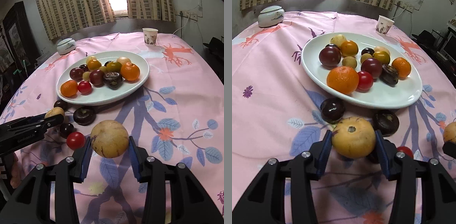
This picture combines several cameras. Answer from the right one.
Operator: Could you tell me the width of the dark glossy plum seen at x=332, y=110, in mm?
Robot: 31 mm
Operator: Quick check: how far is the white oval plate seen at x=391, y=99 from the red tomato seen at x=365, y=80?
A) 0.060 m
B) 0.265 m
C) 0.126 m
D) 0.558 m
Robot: A)
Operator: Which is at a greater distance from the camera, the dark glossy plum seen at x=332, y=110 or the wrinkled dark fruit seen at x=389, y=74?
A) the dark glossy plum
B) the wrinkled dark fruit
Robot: B)
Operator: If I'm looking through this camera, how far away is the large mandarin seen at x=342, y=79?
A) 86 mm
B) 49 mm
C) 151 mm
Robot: C)
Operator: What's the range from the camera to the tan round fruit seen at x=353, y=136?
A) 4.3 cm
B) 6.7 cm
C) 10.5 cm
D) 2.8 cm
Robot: C)
